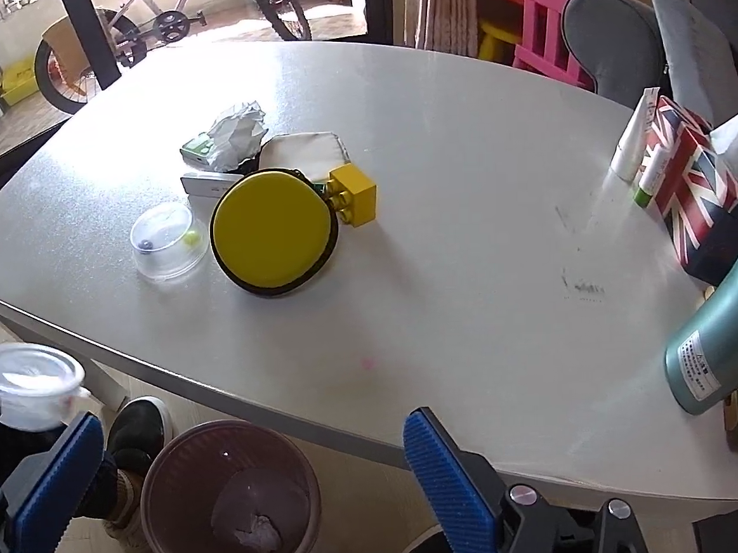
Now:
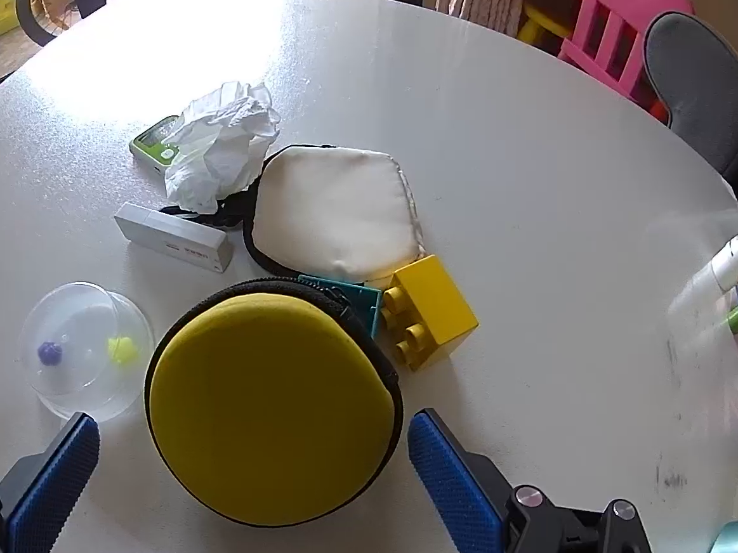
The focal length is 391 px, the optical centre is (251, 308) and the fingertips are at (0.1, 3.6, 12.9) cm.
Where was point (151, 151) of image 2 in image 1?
[194, 150]
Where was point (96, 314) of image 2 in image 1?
[175, 224]
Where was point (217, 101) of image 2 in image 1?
[233, 110]
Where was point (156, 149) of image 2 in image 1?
[197, 149]
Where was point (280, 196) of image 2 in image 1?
[271, 159]
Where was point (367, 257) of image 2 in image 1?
[319, 175]
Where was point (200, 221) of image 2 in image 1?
[230, 172]
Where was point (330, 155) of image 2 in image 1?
[298, 136]
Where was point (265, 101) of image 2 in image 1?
[257, 107]
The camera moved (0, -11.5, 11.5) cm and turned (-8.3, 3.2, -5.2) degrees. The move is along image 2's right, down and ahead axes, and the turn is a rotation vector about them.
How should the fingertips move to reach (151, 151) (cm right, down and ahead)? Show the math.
In image 1: (194, 150)
Lens distortion: too large to triangulate
Depth by eye ≈ 20.7 cm
Right of the camera ≈ -5.8 cm
Down from the camera ≈ -9.1 cm
From the fingertips = (right, down, depth) - fingertips = (-5.8, -9.1, 20.7) - (0.1, 3.6, 12.9) = (-5.9, -12.7, 7.8) cm
Between the fingers? no
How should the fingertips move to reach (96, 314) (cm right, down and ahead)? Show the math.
In image 1: (175, 224)
Lens distortion: small
Without the rotation = (175, 224) rotated by (8.3, -3.2, 5.2) degrees = (159, 153)
Parallax in y = 153 - 314 = -161 px
Pixels from centre = 153 - 308 = -155 px
Depth = (focal length × move down - pixels from centre × move ahead) / parallax = (391 × (-11.5) - (-155) × 11.5) / (-161) = (-4496.5 - (-1782.5)) / (-161) = -2714 / (-161) = 16.9 cm
Right of the camera ≈ -7.1 cm
Down from the camera ≈ 0.2 cm
From the fingertips = (right, down, depth) - fingertips = (-7.1, 0.2, 16.9) - (0.1, 3.6, 12.9) = (-7.2, -3.4, 4.0) cm
Between the fingers? no
